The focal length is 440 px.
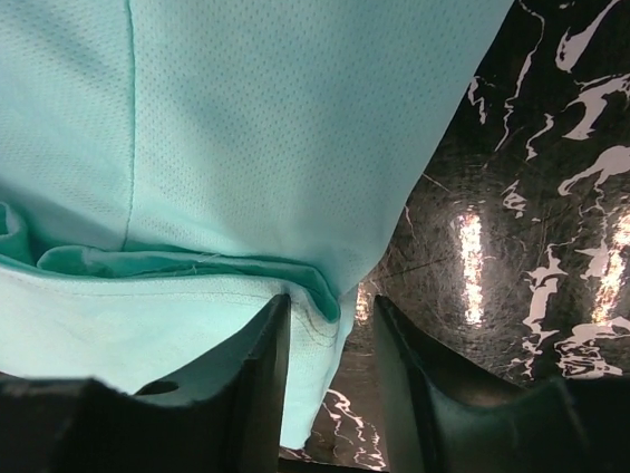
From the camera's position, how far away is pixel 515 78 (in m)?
0.101

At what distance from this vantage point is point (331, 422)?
28.2 cm

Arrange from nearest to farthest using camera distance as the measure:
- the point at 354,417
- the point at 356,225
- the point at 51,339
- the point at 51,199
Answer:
1. the point at 356,225
2. the point at 51,199
3. the point at 51,339
4. the point at 354,417

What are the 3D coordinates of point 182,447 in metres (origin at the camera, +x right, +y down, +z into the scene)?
(-0.016, 0.025, 0.051)

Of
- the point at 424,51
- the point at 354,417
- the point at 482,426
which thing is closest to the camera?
the point at 482,426

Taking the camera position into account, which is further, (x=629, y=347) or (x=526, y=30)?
(x=629, y=347)

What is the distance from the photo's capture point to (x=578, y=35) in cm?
9.2

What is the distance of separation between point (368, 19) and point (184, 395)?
3.11 inches

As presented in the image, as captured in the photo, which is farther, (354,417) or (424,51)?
(354,417)

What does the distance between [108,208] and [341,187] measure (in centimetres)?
7.7

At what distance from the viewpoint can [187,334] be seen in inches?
7.16

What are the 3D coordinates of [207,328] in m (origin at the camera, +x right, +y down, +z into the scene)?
(-0.042, 0.036, 0.173)

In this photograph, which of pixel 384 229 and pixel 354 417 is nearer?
pixel 384 229

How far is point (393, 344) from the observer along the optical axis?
10.0cm

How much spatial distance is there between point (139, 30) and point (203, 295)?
0.276 feet

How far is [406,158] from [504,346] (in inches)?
4.31

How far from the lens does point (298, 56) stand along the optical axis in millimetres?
97

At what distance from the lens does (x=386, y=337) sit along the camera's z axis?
0.363ft

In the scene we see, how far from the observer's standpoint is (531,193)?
0.403 feet

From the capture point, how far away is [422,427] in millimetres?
66

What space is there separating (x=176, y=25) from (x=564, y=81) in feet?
0.291

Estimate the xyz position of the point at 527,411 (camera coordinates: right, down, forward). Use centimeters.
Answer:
(1.9, 1.6, 3.7)

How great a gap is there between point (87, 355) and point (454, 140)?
199 mm
